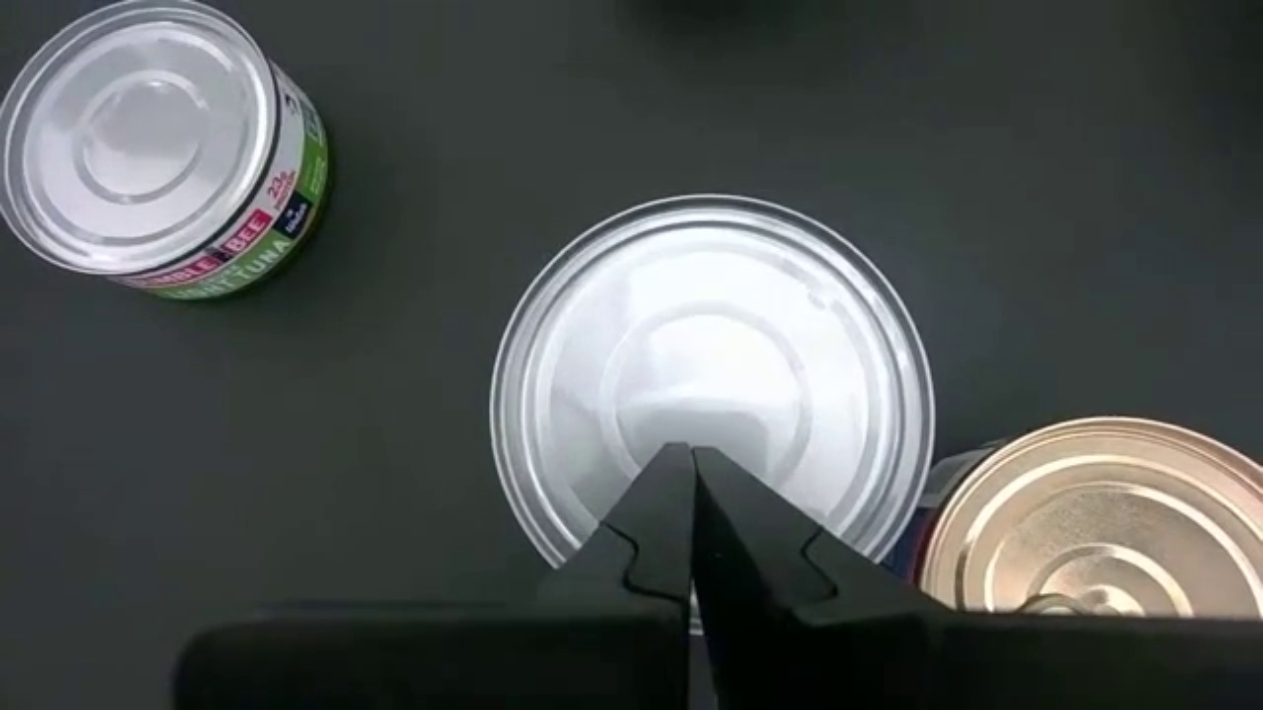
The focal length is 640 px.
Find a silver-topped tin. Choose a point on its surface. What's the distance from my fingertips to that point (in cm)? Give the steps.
Where the fingertips would meet: pixel (690, 469), depth ≈ 10.9 cm
Silver-topped tin: pixel (713, 332), depth ≈ 12.3 cm
Ahead = object depth - fingertip depth = 12.3 - 10.9 = 1.4 cm
Right of the fingertips ≈ 0.6 cm
Down from the fingertips ≈ -2.4 cm
Distance = sqrt(ahead^2 + right^2 + down^2) = sqrt(1.4^2 + 0.6^2 + (-2.4)^2) = 2.8 cm
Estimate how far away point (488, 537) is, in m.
0.188
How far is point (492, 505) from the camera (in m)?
0.189
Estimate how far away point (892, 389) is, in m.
0.121
